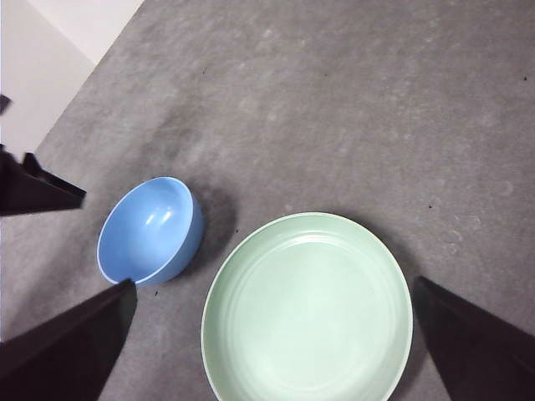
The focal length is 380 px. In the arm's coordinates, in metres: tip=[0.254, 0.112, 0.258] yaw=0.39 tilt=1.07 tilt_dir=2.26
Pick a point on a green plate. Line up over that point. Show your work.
Green plate: at (307, 317)
Going straight down, the gripper lands at: (413, 395)
Offset right in the image ≈ -0.081 m
Offset up in the image ≈ 0.069 m
Image right, in the arm's axes = (cos(yaw), sin(yaw)) = (cos(0.39), sin(0.39)) = (0.925, 0.380)
Image up, in the arm's axes = (-sin(yaw), cos(yaw)) = (-0.380, 0.925)
Move = offset right × image right + offset up × image up = -0.081 × (0.925, 0.380) + 0.069 × (-0.380, 0.925) = (-0.101, 0.033) m
Target = tip + move = (0.254, 0.112) + (-0.101, 0.033) = (0.153, 0.145) m
Length of the move = √((-0.101)² + 0.033²) = 0.106 m
Lined up before the move (within 0.02 m)? 0.106 ≥ 0.02, so no
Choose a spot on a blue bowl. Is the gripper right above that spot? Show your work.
Blue bowl: at (151, 234)
Going straight down, the gripper lands at: (413, 395)
Offset right in the image ≈ -0.286 m
Offset up in the image ≈ 0.201 m
Image right, in the arm's axes = (cos(yaw), sin(yaw)) = (cos(0.39), sin(0.39)) = (0.925, 0.380)
Image up, in the arm's axes = (-sin(yaw), cos(yaw)) = (-0.380, 0.925)
Move = offset right × image right + offset up × image up = -0.286 × (0.925, 0.380) + 0.201 × (-0.380, 0.925) = (-0.341, 0.077) m
Target = tip + move = (0.254, 0.112) + (-0.341, 0.077) = (-0.087, 0.189) m
Length of the move = √((-0.341)² + 0.077²) = 0.350 m
Lined up (within 0.02 m)? 0.350 ≥ 0.02, so no
